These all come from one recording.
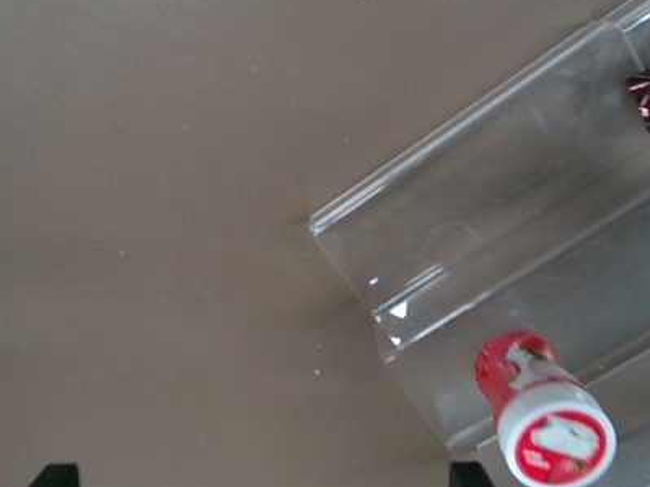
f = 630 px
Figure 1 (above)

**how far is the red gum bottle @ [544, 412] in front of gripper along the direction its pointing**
14.3 cm.

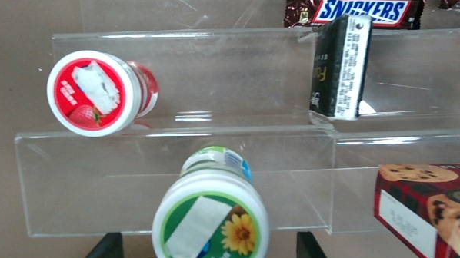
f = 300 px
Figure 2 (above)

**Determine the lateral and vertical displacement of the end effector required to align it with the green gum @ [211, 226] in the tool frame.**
Shift 0.2 cm right and 1.4 cm up.

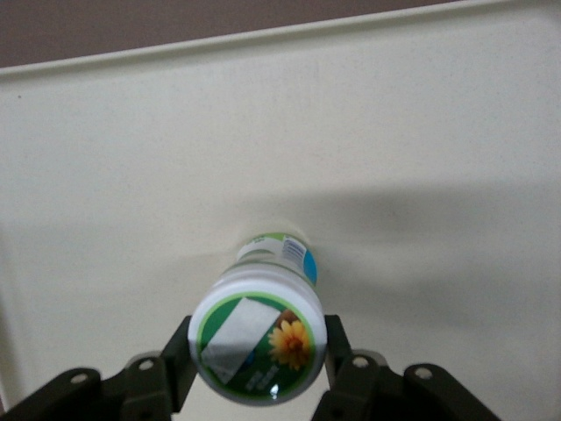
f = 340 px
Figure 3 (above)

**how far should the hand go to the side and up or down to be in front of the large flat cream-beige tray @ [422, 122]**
Just 8.7 cm right and 9.8 cm up.

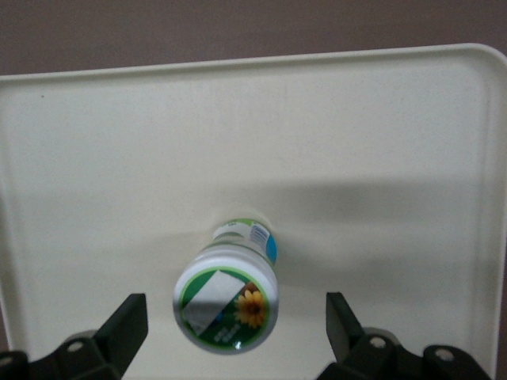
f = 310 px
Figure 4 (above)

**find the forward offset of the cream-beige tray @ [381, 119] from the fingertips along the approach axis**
Approximately 7.2 cm.

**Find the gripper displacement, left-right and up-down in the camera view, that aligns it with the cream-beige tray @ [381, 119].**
Just 9.7 cm right and 9.5 cm up.

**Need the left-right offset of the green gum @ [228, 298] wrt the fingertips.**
Maybe 0.4 cm left.

